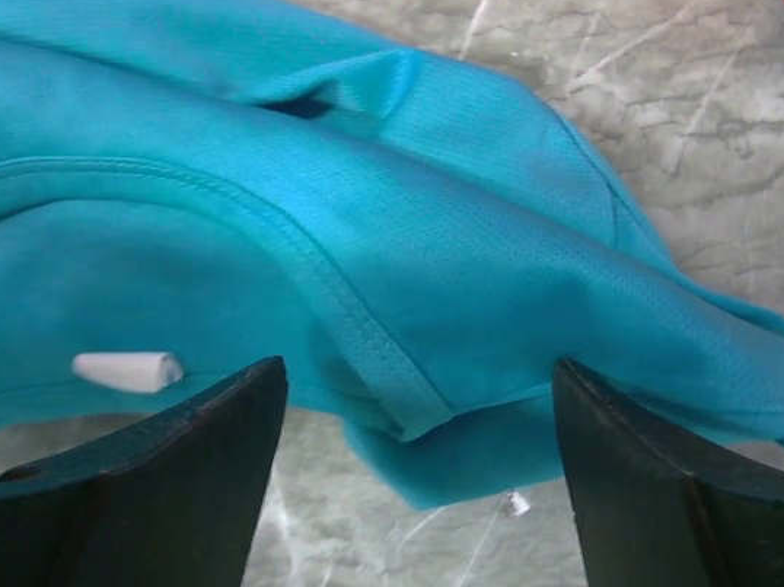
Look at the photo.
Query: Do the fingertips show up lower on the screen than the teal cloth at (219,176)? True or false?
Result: true
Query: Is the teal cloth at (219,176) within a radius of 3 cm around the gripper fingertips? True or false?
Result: false
